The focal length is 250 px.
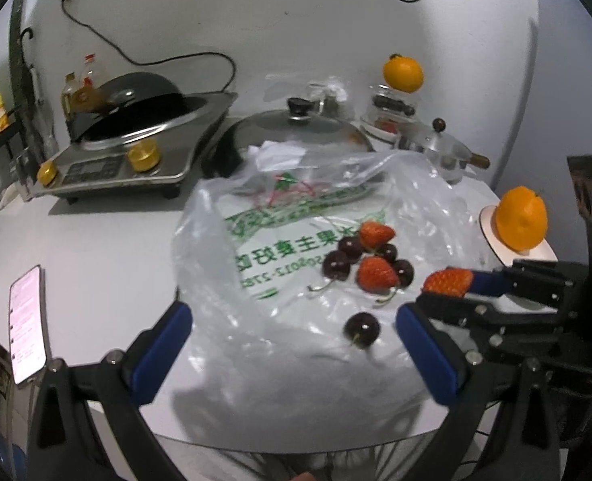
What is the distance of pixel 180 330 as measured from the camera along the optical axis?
95 mm

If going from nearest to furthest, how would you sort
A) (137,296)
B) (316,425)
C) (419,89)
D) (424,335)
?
(424,335)
(316,425)
(137,296)
(419,89)

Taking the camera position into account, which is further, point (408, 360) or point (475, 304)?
point (408, 360)

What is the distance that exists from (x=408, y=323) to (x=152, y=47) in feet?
2.643

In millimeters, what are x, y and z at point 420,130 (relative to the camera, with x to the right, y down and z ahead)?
(247, -216, 406)

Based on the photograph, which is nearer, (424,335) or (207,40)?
(424,335)

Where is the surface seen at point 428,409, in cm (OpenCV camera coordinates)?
(10.7, 13.7, 14.3)

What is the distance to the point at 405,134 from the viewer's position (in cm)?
39.7

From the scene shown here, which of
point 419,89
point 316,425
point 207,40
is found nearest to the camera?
point 316,425

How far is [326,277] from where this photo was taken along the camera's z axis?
0.236 meters

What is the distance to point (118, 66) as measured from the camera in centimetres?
44.8

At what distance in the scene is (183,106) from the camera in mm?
385

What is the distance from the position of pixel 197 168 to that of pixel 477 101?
2.772ft

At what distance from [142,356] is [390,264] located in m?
0.226

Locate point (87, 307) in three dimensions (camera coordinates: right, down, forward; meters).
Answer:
(-0.220, 0.072, 0.184)

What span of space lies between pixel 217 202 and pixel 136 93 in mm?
379

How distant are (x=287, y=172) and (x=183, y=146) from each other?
0.471 ft

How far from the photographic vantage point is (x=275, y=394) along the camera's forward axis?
0.155 metres

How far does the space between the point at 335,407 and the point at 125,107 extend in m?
0.536

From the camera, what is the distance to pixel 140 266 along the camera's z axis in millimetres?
231

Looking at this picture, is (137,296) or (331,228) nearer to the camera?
(137,296)

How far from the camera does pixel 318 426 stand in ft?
0.458

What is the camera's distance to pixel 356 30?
0.450 m
